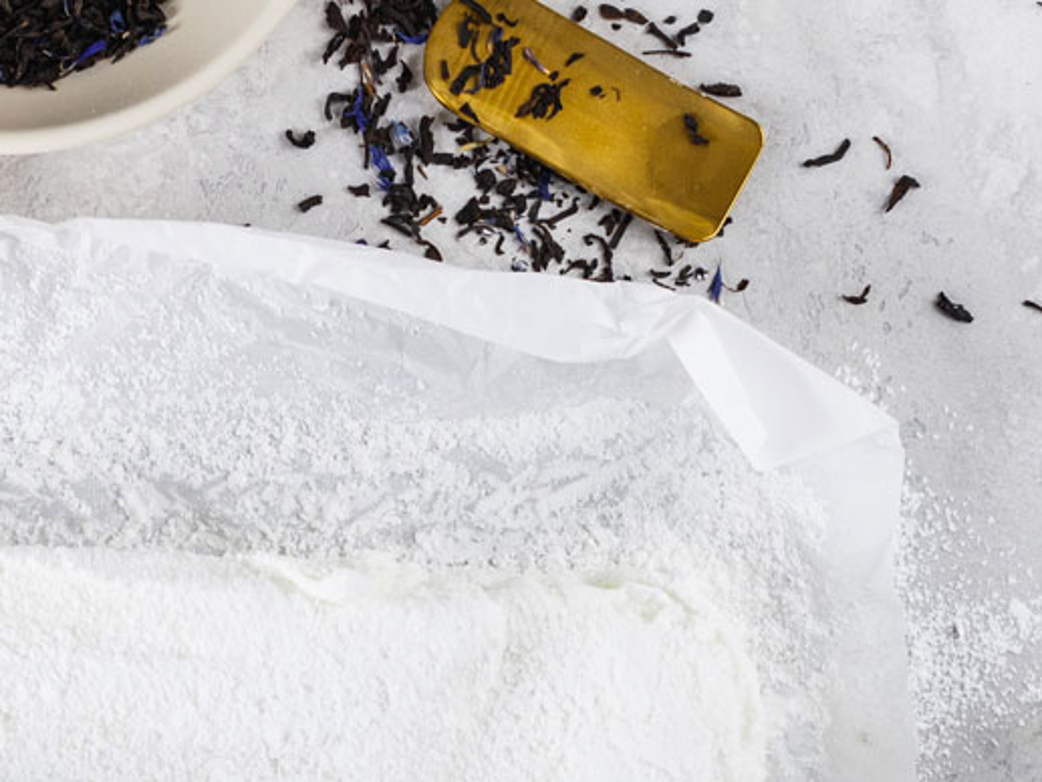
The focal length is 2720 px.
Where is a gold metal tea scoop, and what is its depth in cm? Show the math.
Location: (591, 111)
Endpoints: (436, 25), (740, 192)
Apparent span = √((740 − 436)² + (192 − 25)²) = 347 px
Actual span ≈ 6.1 cm
Distance from the camera = focal length × actual span / apparent span = 2720 × 6.1 / 347 = 47.8 cm
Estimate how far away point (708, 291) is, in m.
0.492
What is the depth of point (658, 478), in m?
0.487
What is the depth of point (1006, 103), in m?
0.495
